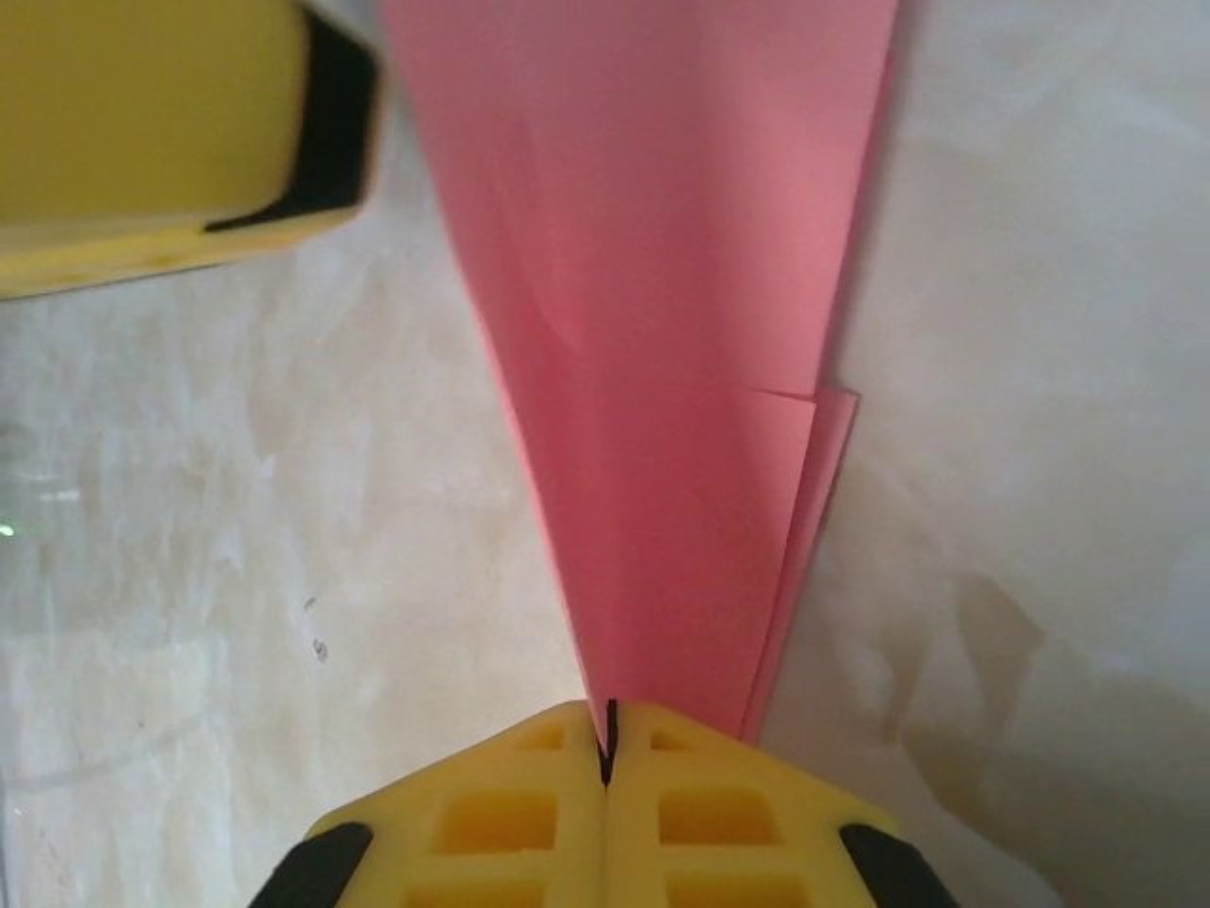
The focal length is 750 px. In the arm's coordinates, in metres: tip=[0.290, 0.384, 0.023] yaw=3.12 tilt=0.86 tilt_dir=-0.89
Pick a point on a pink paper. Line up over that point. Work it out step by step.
Pink paper: pixel (645, 161)
Spot straight below the gripper: (653, 731)
Offset right in the image ~ 0.003 m
Offset up in the image ~ 0.080 m
Image right, in the arm's axes = (cos(yaw), sin(yaw)) = (cos(3.12), sin(3.12)) = (-1.000, 0.022)
Image up, in the arm's axes = (-sin(yaw), cos(yaw)) = (-0.022, -1.000)
Move = offset right * image right + offset up * image up = 0.003 * (-1.000, 0.022) + 0.080 * (-0.022, -1.000) = (-0.005, -0.080) m
Target = tip + move = (0.290, 0.384) + (-0.005, -0.080) = (0.285, 0.304) m
Length of the move = sqrt((-0.005)**2 + (-0.080)**2) = 0.080 m
Already lined up (within 0.02 m)? 0.080 >= 0.02, so no
